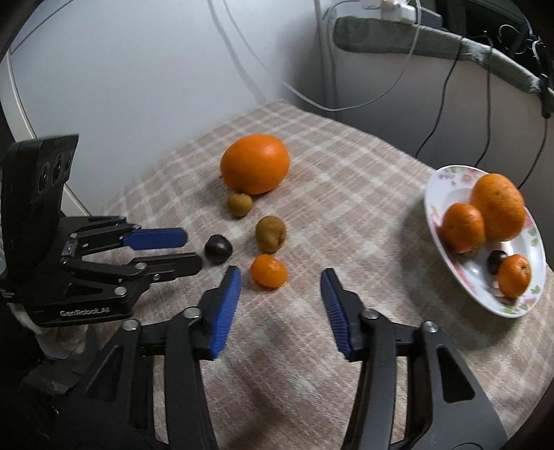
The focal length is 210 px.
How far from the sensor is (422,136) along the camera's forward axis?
0.32 meters

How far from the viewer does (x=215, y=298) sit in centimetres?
8.9

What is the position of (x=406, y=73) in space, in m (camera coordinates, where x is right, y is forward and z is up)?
(0.235, 0.270, 0.267)

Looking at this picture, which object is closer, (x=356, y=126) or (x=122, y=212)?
(x=122, y=212)

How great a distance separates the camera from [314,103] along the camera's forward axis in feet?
1.56

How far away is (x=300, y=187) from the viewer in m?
0.23

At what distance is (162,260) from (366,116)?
18.93 inches

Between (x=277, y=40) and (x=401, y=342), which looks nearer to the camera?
(x=401, y=342)

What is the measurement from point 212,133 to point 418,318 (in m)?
0.40

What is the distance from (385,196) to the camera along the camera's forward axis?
20.5cm

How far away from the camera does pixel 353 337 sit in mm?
67

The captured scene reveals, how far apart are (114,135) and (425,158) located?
0.58 metres

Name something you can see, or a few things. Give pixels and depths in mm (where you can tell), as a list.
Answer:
- small orange (514, 275)
- flowered plate (447, 187): 170 mm
- dark fruit (496, 260)

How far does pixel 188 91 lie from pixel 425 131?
1.452ft

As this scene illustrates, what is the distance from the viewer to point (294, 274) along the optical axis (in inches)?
6.57

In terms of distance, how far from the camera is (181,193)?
0.25 m

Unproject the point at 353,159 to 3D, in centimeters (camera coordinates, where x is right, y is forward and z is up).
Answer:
(9.4, 24.8, 7.5)

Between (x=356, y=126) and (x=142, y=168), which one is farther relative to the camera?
(x=356, y=126)
